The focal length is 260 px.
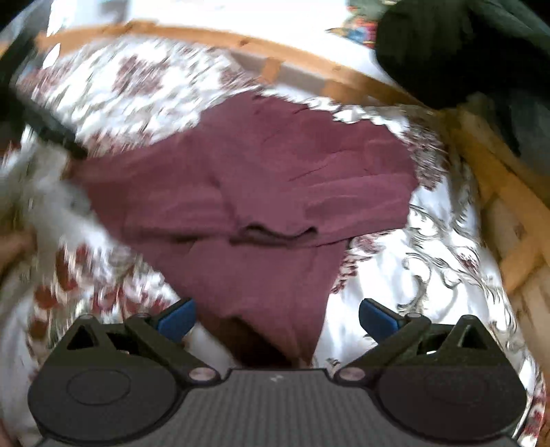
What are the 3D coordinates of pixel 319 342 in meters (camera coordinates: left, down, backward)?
(-0.034, 0.085, -0.197)

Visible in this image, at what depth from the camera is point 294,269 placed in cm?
23.4

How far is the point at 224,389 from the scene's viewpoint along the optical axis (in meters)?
0.050

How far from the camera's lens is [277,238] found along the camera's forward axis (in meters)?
0.252

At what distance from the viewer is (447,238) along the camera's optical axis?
31.1 centimetres

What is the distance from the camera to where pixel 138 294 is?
16.8 cm

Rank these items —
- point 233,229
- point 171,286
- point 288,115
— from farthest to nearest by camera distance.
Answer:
point 288,115 > point 233,229 > point 171,286

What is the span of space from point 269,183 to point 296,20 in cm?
61.3

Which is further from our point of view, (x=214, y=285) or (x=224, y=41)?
(x=224, y=41)

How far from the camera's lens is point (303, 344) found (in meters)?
0.184

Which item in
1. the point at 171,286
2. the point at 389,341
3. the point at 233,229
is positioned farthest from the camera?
the point at 233,229

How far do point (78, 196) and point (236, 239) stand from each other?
0.196 metres

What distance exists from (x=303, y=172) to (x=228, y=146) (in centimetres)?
12.9

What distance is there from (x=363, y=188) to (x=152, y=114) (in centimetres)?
41.8

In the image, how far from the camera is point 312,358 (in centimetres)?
18.3

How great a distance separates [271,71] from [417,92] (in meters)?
0.421

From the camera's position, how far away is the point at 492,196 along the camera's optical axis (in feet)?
1.132

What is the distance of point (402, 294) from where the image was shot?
0.212 metres

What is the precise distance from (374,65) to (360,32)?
0.115 m

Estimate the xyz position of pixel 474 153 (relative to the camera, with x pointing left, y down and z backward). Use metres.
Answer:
(-0.433, -0.191, -0.415)

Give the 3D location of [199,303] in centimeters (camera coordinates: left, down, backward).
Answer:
(5.9, 4.7, -17.9)

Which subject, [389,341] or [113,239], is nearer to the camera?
[389,341]

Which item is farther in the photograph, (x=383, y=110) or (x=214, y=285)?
(x=383, y=110)
